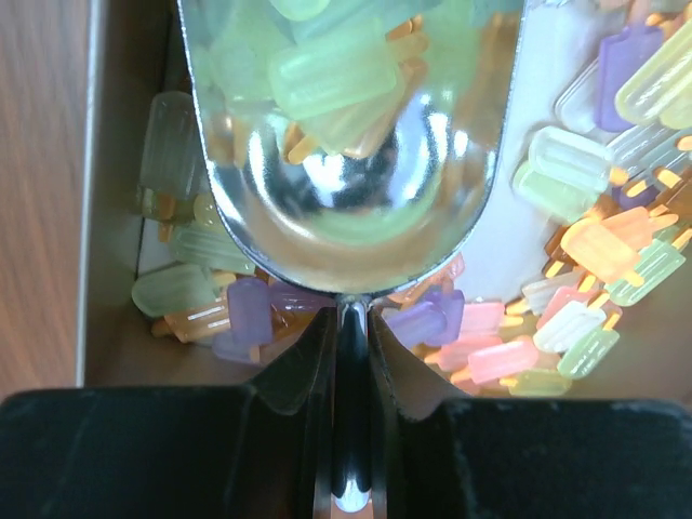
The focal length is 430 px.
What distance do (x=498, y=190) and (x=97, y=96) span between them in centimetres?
12.4

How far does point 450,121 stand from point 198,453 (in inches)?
3.80

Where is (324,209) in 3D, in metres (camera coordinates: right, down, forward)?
(-0.008, -0.015, 0.114)

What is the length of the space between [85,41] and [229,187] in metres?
0.054

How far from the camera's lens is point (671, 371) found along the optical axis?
152mm

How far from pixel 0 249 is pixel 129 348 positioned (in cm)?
5.3

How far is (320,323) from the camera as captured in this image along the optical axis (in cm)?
11.8

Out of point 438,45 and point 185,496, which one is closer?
point 185,496

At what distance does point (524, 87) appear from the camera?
0.127 metres

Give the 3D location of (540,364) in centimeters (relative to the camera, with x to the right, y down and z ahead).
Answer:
(7.8, 4.1, 17.7)

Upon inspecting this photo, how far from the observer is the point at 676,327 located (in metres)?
0.157

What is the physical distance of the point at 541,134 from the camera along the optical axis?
0.135 meters

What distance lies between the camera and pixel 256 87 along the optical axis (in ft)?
0.326

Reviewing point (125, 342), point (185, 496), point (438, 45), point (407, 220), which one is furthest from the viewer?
point (125, 342)

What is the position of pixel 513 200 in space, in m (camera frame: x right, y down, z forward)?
(0.054, -0.023, 0.146)

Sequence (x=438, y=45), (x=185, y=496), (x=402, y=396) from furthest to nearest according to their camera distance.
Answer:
(x=438, y=45) > (x=402, y=396) > (x=185, y=496)

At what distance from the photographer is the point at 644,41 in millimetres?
124

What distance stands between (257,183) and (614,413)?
9.6cm

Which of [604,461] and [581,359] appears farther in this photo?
[581,359]

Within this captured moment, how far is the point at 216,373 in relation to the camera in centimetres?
16.2

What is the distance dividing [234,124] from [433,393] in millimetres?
77

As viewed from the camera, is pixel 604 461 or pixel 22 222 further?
pixel 22 222

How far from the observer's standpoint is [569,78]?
128 millimetres
